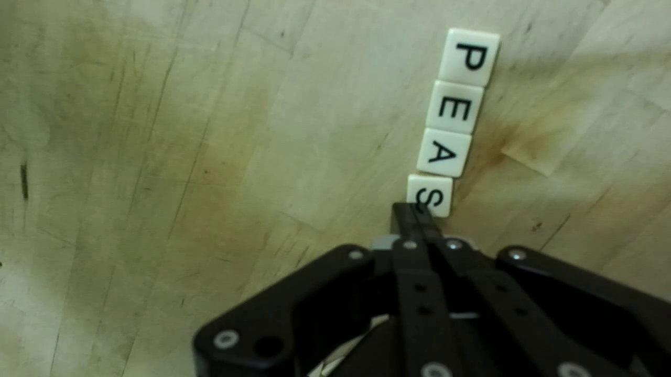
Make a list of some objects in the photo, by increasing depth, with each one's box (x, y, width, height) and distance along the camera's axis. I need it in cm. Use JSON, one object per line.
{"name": "white letter tile", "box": [438, 28, 62, 59], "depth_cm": 14.4}
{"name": "white letter tile", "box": [426, 81, 58, 53], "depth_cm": 15.2}
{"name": "white letter tile", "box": [417, 128, 55, 50], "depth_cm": 15.9}
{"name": "white letter tile", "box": [406, 174, 47, 43], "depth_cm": 16.8}

